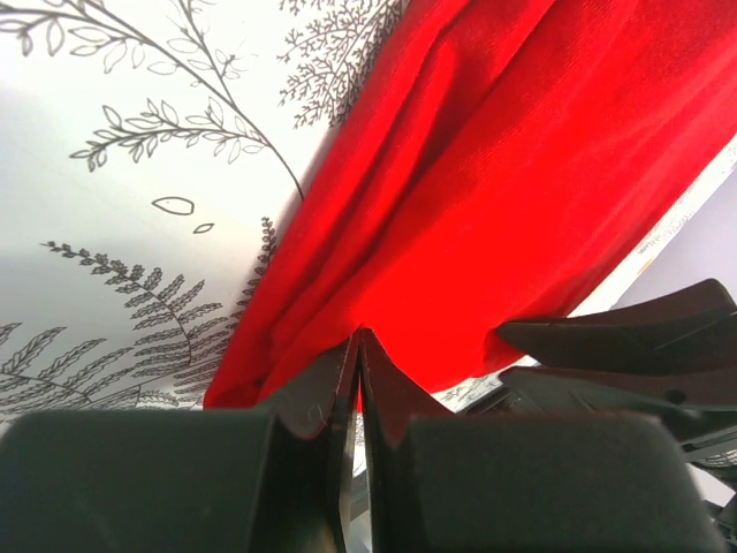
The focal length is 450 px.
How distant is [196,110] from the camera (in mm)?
79

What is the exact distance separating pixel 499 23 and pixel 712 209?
648 mm

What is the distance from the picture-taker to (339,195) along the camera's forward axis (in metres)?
0.11

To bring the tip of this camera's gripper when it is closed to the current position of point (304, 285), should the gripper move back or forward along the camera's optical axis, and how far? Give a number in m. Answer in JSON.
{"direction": "back", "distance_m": 0.024}

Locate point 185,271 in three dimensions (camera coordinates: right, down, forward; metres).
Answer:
(-0.039, -0.002, 0.102)

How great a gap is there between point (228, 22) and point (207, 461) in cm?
6.9

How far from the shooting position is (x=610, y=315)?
0.855ft

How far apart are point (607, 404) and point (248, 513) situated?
0.25 metres

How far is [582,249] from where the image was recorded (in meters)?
0.23

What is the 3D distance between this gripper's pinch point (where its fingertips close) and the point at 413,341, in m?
0.05

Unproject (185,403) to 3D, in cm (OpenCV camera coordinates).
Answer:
(-5.2, 3.7, 13.5)

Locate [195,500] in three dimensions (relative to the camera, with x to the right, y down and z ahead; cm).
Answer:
(-1.1, 1.5, 3.0)

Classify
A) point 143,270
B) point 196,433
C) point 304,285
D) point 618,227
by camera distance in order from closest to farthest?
point 196,433, point 143,270, point 304,285, point 618,227

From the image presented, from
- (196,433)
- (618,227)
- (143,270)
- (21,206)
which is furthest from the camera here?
(618,227)

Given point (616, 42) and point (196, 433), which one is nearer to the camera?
point (196, 433)

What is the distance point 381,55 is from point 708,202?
2.206 ft

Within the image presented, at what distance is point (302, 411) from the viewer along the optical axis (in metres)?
0.08

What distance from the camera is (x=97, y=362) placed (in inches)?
4.04

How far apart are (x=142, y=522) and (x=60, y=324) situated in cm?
7.7

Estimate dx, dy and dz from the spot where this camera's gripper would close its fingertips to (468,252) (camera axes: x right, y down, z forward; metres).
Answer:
(0.042, -0.028, 0.021)

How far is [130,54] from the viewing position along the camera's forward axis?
67 mm

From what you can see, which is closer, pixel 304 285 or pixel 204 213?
pixel 204 213

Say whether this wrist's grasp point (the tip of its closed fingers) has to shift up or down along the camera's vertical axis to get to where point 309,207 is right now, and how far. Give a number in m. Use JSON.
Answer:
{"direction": "up", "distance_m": 0.036}

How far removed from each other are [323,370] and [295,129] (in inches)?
2.07

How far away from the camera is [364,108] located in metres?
0.10

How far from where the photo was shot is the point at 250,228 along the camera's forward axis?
0.10 metres

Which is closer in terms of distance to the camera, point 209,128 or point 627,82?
point 209,128
